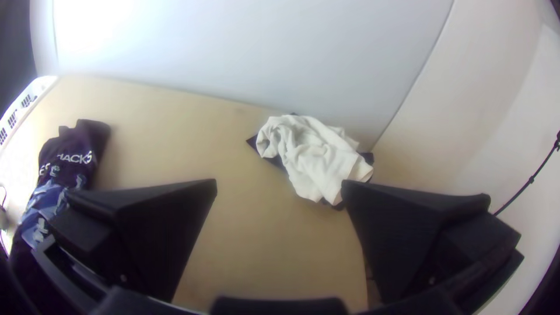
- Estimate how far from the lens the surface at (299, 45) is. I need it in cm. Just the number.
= 58.4
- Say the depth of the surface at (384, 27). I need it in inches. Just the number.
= 20.7
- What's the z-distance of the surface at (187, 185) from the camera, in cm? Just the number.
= 7.9
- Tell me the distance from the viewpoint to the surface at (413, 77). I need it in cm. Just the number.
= 63.6
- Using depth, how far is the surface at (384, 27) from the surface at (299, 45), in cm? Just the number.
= 29.4
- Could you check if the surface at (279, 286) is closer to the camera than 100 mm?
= No
